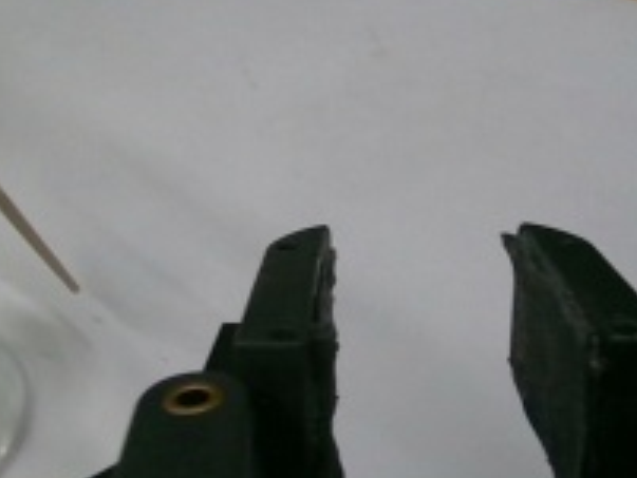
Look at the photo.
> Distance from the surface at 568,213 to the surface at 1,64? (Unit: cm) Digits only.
32.9
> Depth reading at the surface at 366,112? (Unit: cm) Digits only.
34.3
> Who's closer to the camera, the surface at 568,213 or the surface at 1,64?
surface at 568,213
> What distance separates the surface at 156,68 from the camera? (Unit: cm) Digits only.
39.0
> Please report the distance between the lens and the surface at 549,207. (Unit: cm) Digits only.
28.7
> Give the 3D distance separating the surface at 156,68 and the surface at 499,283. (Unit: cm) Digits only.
23.3
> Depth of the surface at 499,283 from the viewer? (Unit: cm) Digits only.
26.5
